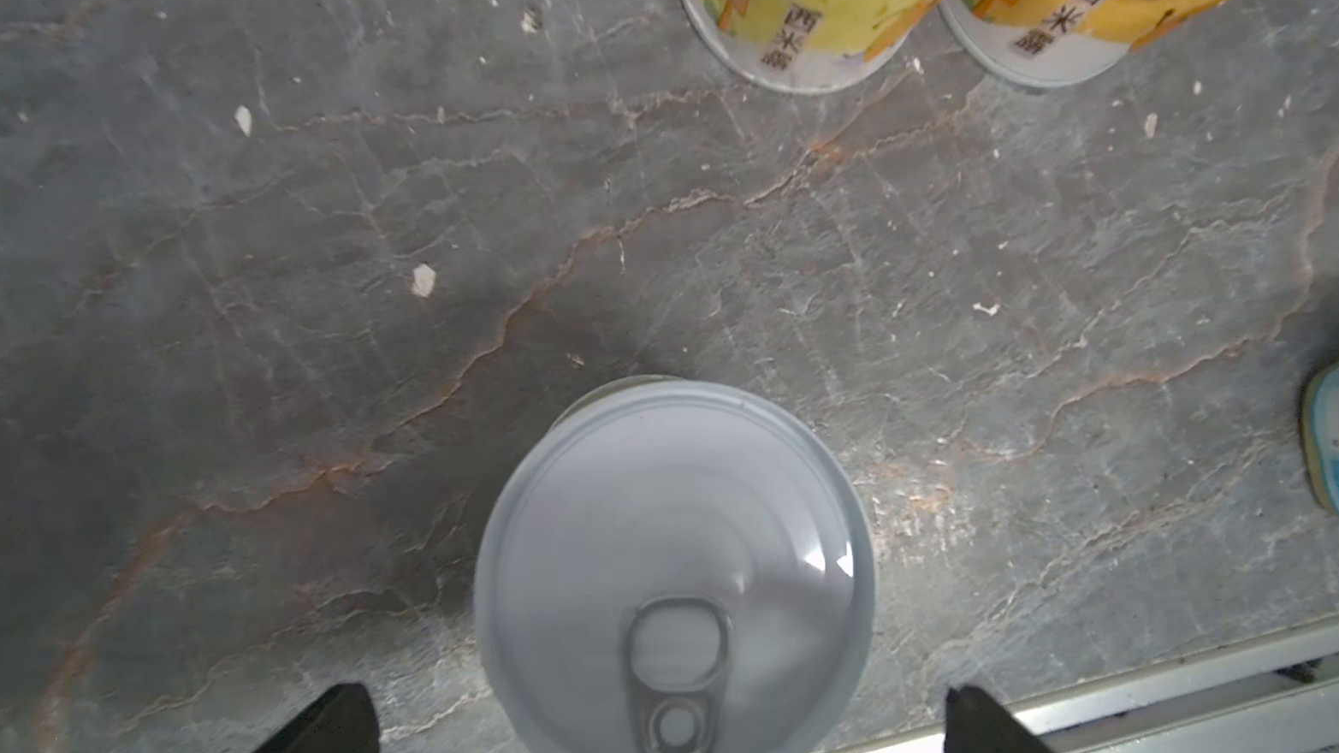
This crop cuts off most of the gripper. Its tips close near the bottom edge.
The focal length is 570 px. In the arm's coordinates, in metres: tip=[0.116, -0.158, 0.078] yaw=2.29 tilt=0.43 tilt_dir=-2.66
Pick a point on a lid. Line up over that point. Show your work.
Lid: at (677, 566)
Spot straight below the gripper: (634, 662)
Gap right in the image ≈ 0.008 m
Gap up in the image ≈ 0.018 m
Image right, in the arm's axes = (cos(yaw), sin(yaw)) = (cos(2.29), sin(2.29)) = (-0.659, 0.752)
Image up, in the arm's axes = (-sin(yaw), cos(yaw)) = (-0.752, -0.659)
Move = gap right × image right + gap up × image up = 0.008 × (-0.659, 0.752) + 0.018 × (-0.752, -0.659) = (-0.019, -0.006) m
Target = tip + move = (0.116, -0.158) + (-0.019, -0.006) = (0.097, -0.164) m
Length of the move = √((-0.019)² + (-0.006)²) = 0.01992 m
Lined up to begin with (within 0.02 m)? 0.01992 < 0.02, so yes
